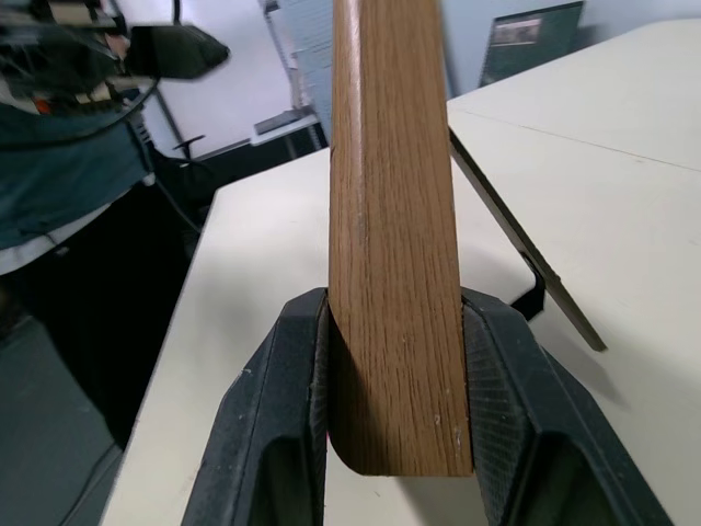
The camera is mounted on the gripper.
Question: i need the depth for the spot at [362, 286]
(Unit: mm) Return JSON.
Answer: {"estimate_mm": 81}

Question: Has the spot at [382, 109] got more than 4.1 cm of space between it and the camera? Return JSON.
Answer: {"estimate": true}

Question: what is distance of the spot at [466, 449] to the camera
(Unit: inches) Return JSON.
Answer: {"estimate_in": 2.9}

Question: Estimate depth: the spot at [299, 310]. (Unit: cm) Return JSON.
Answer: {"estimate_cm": 7.8}

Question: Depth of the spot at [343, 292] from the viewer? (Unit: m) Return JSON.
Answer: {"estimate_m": 0.083}

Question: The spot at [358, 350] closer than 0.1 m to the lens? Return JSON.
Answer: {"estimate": true}

